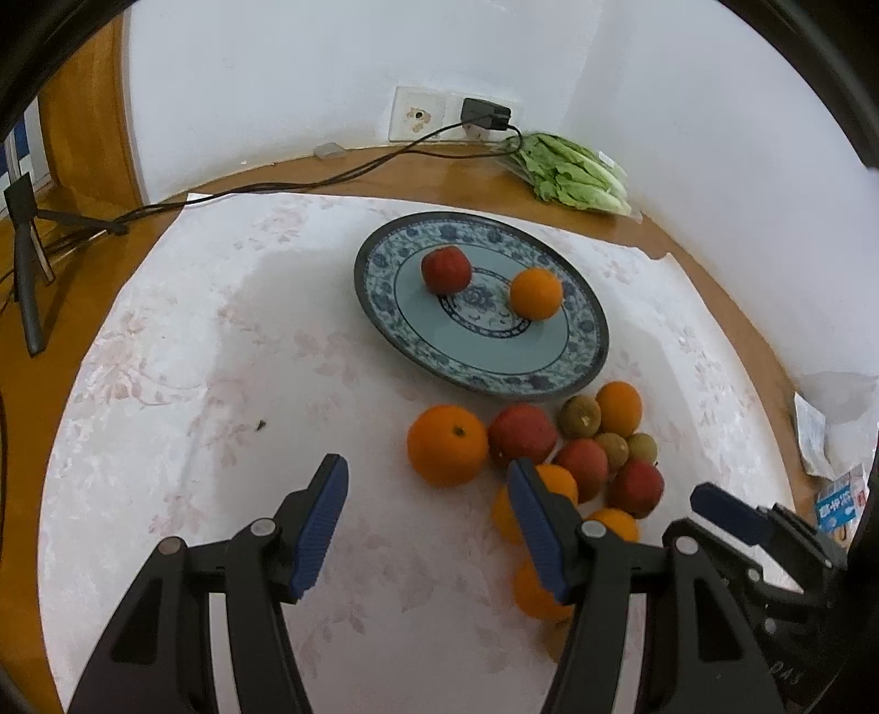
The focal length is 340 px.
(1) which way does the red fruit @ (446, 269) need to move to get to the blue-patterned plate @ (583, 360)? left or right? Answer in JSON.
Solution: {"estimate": "right"}
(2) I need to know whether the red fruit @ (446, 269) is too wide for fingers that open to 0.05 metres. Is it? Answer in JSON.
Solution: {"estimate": false}
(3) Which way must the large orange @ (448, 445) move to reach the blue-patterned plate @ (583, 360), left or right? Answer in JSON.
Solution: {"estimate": "right"}
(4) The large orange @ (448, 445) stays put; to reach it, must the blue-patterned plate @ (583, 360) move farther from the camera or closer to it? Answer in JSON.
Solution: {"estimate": "closer"}
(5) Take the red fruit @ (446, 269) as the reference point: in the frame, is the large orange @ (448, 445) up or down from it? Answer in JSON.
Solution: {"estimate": "down"}
